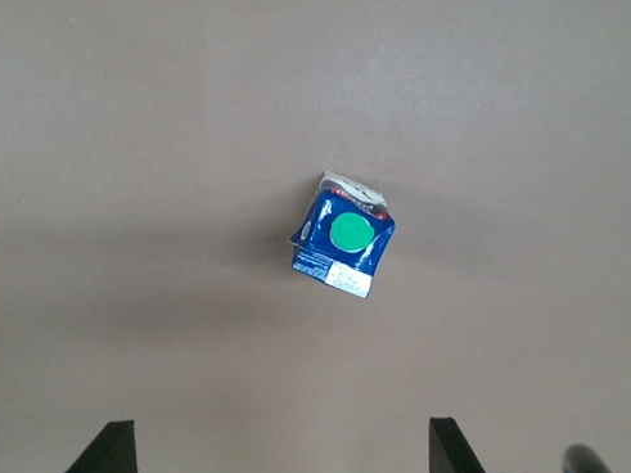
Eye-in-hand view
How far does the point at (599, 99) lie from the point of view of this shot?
0.590 m.
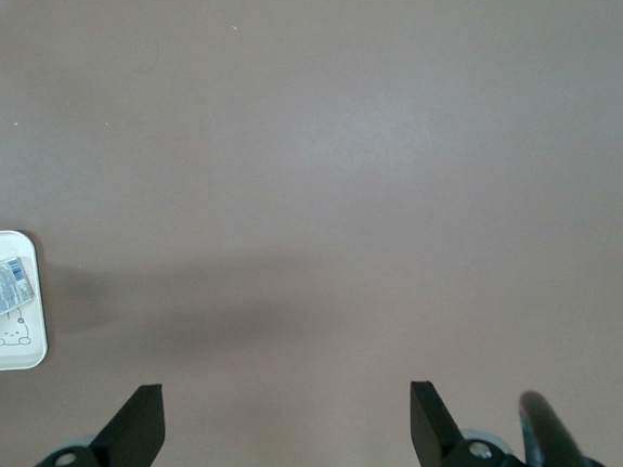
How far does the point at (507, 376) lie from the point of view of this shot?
0.679 m.
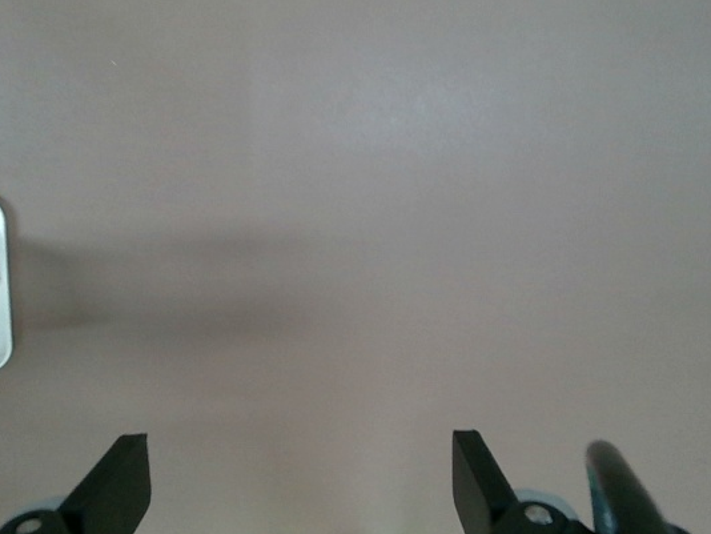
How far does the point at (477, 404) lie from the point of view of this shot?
0.675 m.
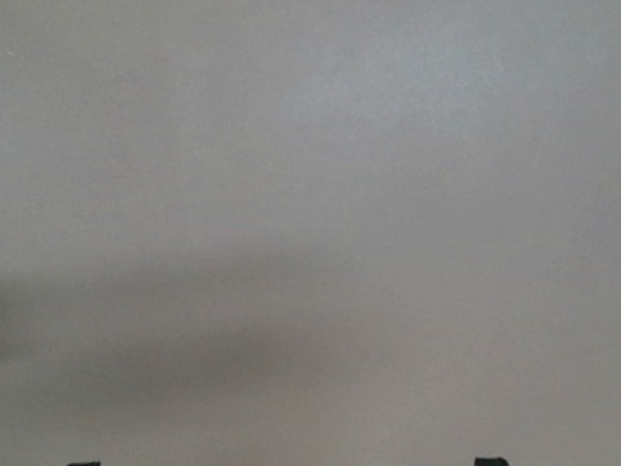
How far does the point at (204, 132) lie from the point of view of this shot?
0.634 m.
